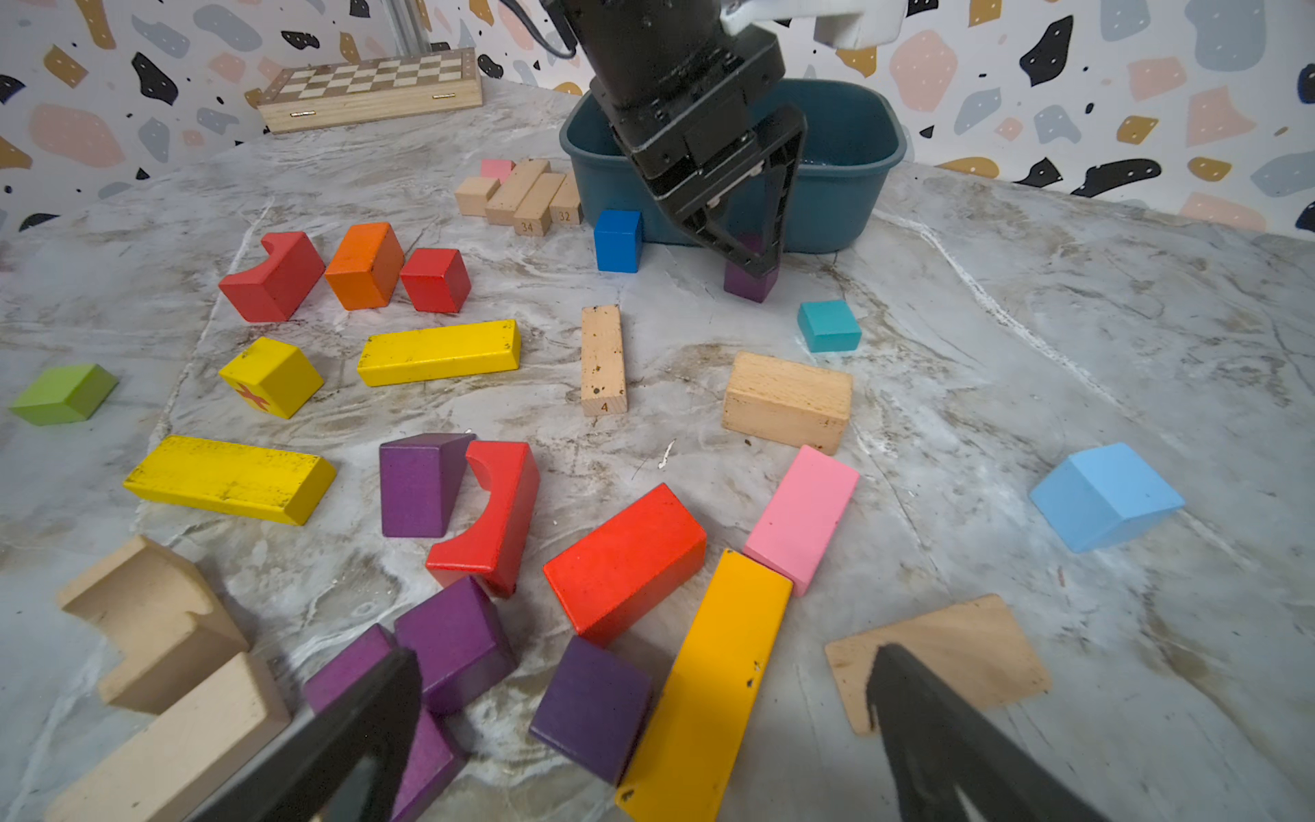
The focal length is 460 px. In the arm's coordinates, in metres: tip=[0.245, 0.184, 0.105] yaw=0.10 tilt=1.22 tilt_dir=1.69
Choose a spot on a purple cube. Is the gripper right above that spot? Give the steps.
Purple cube: pixel (590, 703)
Going straight down, the gripper lands at: (661, 746)
Gap right in the image: about -0.022 m
Gap up in the image: about 0.009 m
Image right, in the arm's axes = (cos(yaw), sin(yaw)) = (cos(0.10), sin(0.10)) = (0.995, 0.100)
Image up, in the arm's axes = (-sin(yaw), cos(yaw)) = (-0.100, 0.995)
Move = gap right * image right + gap up * image up = -0.022 * (0.995, 0.100) + 0.009 * (-0.100, 0.995) = (-0.023, 0.007) m
New position = tip + move = (0.245, 0.184) + (-0.023, 0.007) = (0.222, 0.191) m
Length of the move = sqrt((-0.023)^2 + 0.007^2) = 0.024 m
Lined up (within 0.02 m)? 0.024 >= 0.02, so no
